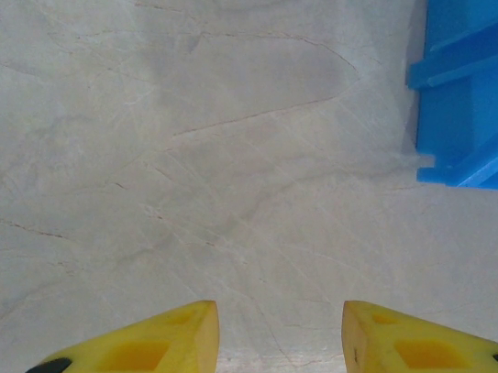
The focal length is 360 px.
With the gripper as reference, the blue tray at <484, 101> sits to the right.
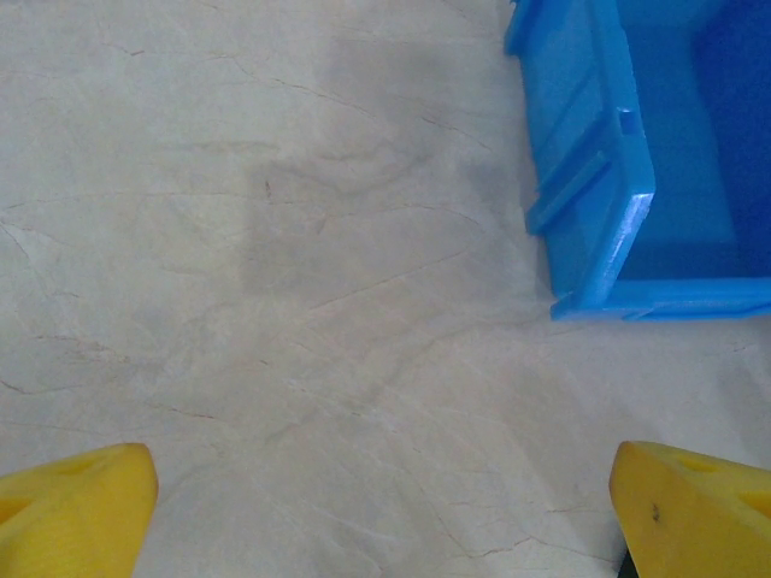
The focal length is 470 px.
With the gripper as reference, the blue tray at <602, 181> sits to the right.
